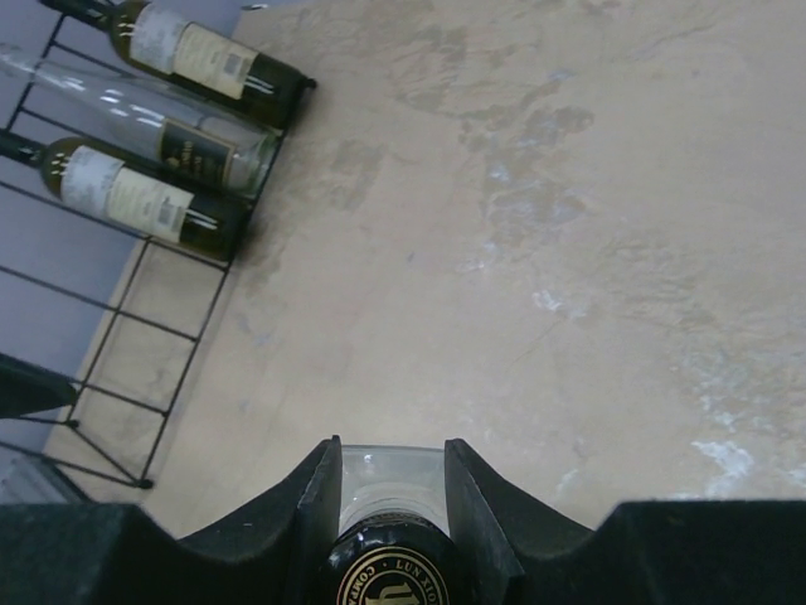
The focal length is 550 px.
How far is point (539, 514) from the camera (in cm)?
8.5
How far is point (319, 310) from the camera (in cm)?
55.1
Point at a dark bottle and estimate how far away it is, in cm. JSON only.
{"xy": [164, 44], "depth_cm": 58.5}
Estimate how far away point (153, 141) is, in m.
0.586
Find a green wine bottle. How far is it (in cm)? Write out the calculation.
Location: (105, 183)
Endpoints: (90, 215), (115, 149)
Size in pixels = sqrt((115 - 90)**2 + (215 - 149)**2) = 71 px
Real size ~ 7.5 cm
Depth = focal length * real size / size in pixels = 550 * 7.5 / 71 = 58.1 cm
